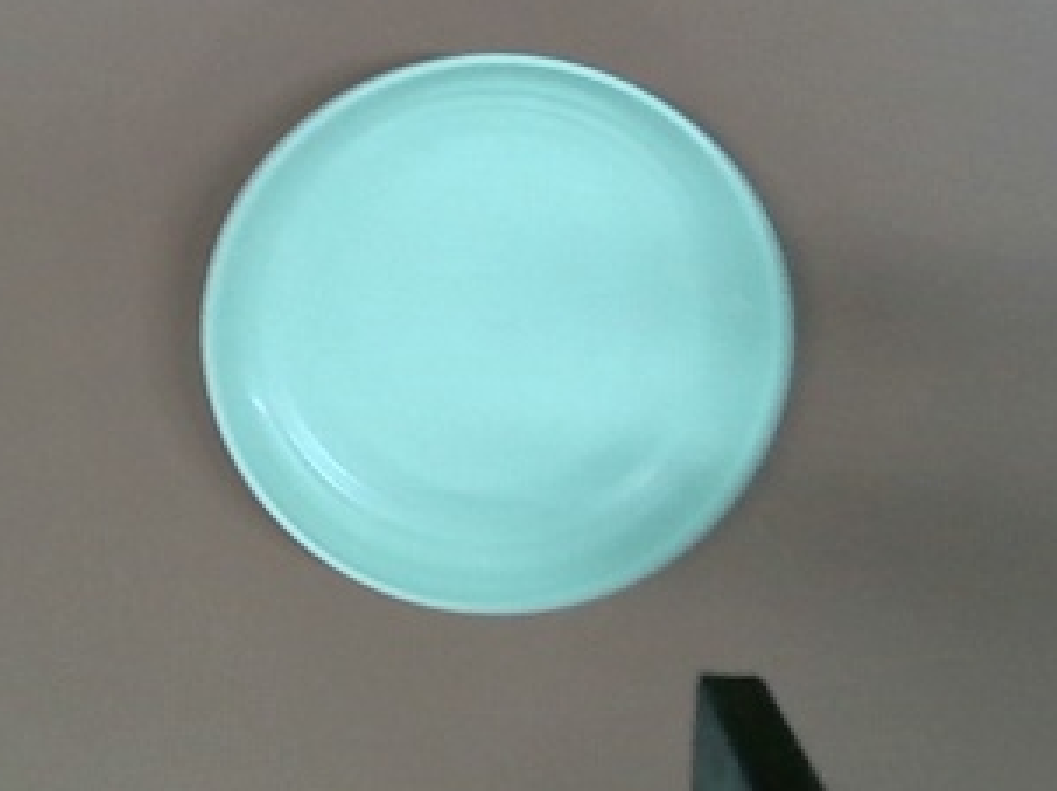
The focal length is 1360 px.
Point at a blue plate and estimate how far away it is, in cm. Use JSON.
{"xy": [502, 295], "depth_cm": 47.9}
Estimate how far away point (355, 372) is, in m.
0.485
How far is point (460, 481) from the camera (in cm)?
49.3
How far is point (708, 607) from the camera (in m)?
0.505
